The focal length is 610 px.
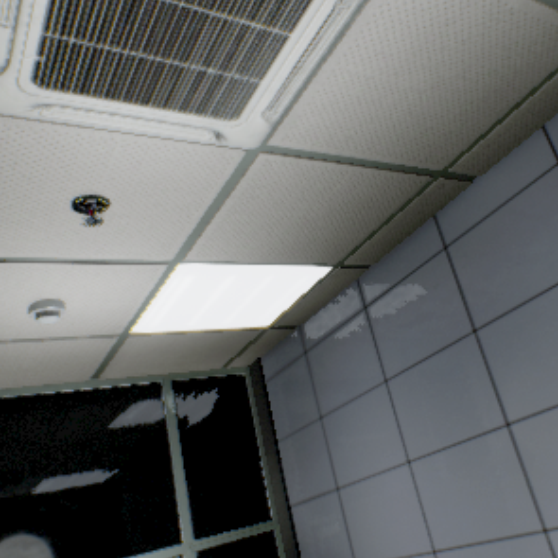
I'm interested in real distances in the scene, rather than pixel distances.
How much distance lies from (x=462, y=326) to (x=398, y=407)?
0.74 metres

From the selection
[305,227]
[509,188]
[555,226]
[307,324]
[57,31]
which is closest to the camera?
[57,31]

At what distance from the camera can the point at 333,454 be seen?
4.17m

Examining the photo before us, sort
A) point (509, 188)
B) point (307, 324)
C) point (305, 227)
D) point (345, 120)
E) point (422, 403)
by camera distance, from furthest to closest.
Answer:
1. point (307, 324)
2. point (422, 403)
3. point (305, 227)
4. point (509, 188)
5. point (345, 120)

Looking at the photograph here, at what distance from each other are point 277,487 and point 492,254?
2.79 m

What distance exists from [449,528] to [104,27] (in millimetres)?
2864

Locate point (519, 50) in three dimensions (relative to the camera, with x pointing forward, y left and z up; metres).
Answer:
(2.13, -0.90, 0.86)

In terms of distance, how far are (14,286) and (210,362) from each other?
2.07 meters

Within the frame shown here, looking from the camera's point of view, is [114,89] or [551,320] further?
[551,320]

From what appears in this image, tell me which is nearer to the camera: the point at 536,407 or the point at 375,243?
the point at 536,407

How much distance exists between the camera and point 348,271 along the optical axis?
149 inches

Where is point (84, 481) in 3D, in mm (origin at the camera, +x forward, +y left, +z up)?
(4400, 1277, -1365)

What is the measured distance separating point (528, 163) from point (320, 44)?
1.35 metres

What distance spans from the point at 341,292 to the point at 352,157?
5.23ft

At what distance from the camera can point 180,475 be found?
465 cm

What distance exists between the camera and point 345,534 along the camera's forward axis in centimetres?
404

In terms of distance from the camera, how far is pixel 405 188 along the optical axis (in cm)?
294

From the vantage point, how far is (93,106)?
1.97 metres

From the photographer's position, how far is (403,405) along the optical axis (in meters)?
3.52

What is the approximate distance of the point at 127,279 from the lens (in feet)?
10.7

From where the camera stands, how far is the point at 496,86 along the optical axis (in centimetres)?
230

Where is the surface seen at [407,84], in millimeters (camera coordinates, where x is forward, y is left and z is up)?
(2203, -491, 734)

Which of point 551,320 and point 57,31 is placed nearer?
point 57,31
